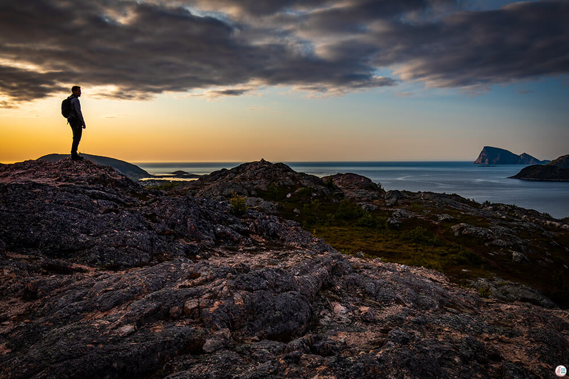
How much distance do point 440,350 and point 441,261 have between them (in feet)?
199

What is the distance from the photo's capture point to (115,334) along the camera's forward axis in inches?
326

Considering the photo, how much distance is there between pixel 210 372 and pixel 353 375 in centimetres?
413

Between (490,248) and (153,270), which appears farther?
(490,248)

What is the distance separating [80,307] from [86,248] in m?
6.28

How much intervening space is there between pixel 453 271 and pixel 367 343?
5401cm

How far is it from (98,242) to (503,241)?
96.5 meters

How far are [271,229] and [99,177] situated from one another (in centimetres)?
1568

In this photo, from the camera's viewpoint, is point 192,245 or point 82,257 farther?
point 192,245

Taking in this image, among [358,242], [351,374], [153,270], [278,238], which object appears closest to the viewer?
[351,374]

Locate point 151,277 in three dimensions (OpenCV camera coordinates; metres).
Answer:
(-6.14, 4.06, 12.34)

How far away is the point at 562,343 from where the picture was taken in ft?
40.7

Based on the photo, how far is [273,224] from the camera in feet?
85.2

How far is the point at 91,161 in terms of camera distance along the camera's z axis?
26.0m

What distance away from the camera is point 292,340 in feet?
34.2

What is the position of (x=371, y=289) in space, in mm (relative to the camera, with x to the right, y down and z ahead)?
(5315, 6094, 16312)

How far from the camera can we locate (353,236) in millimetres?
77938

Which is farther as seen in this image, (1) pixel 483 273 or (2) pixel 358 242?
(2) pixel 358 242

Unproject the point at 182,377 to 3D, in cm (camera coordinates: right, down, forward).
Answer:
(-276, 510, 728)

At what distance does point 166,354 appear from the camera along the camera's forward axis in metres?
8.08

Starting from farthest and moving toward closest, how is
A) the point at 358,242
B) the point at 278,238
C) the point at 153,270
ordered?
the point at 358,242, the point at 278,238, the point at 153,270

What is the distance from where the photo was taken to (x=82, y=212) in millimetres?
16891

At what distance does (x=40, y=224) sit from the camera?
14852 mm
